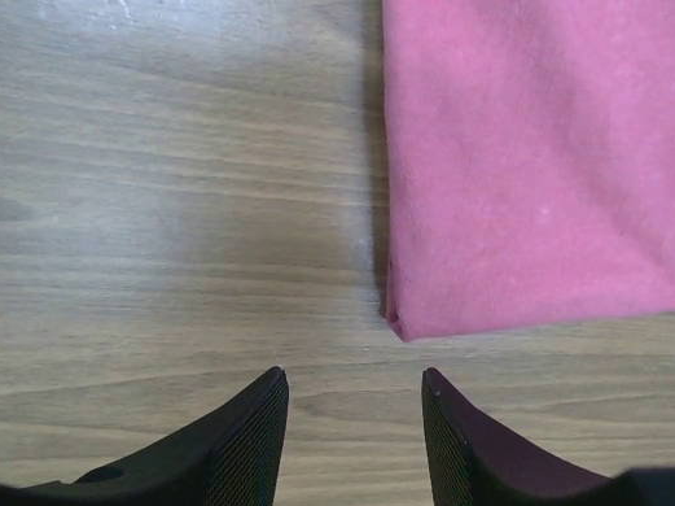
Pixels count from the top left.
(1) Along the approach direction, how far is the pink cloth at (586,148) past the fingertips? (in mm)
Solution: ~79 millimeters.
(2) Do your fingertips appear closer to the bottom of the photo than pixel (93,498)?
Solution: No.
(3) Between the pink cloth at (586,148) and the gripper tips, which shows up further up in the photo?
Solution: The pink cloth at (586,148).
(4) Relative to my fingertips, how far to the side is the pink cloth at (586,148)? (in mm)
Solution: Right by 83 millimeters.
